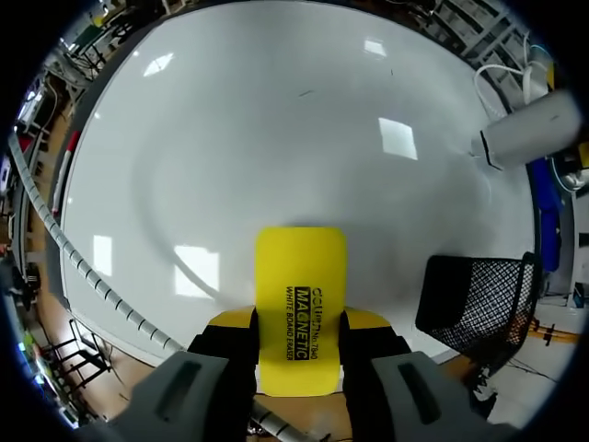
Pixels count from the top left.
I want the one farther from the camera, the spot at (x=190, y=182) or the yellow block eraser at pixel (x=302, y=312). Answer: It's the spot at (x=190, y=182).
Depth-wise, which is further back, the spot at (x=435, y=103) or the spot at (x=435, y=342)? Answer: My answer is the spot at (x=435, y=103).
distance from the yellow block eraser at pixel (x=302, y=312) to the spot at (x=161, y=168)? Report lengths in centimetres. Answer: roughly 15.9 cm
how far away is the spot at (x=387, y=236) from the camera in this shot
Report lengths in centimetres. Answer: Roughly 14.3 cm.
Q: distance between the spot at (x=425, y=267) and the spot at (x=190, y=182)? Report lengths in centimetres. Answer: The distance is about 21.2 cm.
The spot at (x=425, y=267): less than 20 cm from camera? Answer: Yes.
The spot at (x=161, y=168) is how far from the camera? Report lengths in centimetres. Answer: It's about 13.3 cm away.
